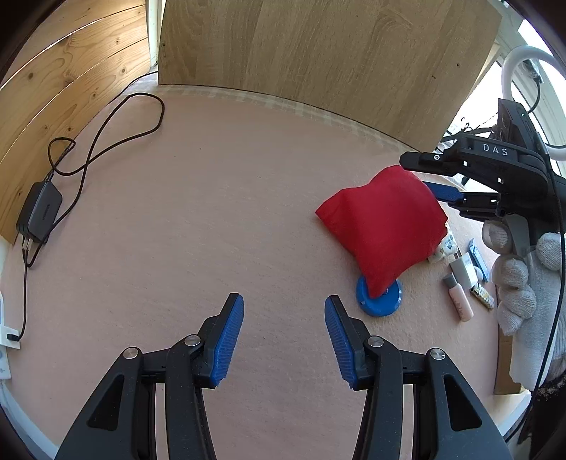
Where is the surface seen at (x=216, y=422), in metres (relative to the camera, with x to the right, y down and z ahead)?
(-0.054, 0.144, 0.123)

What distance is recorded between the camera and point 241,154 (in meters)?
0.235

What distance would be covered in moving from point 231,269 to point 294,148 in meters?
0.172

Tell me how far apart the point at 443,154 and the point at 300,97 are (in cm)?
26.2

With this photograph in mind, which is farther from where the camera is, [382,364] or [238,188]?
[238,188]

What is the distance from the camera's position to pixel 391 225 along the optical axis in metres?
0.184

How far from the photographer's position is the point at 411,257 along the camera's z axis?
0.594 feet

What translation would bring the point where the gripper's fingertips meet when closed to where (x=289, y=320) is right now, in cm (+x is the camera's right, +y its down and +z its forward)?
(0.4, 3.0, 4.2)

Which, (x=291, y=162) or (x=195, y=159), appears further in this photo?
(x=291, y=162)

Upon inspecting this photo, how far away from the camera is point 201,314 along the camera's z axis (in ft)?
0.522

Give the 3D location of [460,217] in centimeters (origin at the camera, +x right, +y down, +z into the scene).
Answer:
(31.4, -4.4, 29.5)

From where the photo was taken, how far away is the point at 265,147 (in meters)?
0.247

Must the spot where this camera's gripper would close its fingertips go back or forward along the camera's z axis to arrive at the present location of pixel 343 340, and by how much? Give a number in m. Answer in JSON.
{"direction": "back", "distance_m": 0.047}

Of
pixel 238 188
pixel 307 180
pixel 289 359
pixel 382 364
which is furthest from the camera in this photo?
pixel 307 180

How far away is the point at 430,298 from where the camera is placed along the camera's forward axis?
0.212m

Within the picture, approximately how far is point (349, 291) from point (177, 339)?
0.517ft

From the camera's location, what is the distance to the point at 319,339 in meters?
0.171

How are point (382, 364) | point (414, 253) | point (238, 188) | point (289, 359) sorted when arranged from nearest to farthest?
point (382, 364) → point (289, 359) → point (414, 253) → point (238, 188)

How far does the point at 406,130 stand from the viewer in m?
0.318

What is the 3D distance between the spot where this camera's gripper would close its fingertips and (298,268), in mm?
65

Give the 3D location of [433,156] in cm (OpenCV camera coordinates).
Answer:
(12.5, -7.2, 14.2)

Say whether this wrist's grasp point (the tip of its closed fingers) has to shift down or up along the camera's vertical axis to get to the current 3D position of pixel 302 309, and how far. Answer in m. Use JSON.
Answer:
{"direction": "down", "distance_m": 0.023}

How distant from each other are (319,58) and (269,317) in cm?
35.8

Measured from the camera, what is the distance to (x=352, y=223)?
0.657 ft

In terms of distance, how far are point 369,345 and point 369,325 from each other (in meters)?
0.124

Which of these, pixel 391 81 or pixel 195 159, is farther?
pixel 391 81

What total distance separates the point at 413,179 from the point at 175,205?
24.7cm
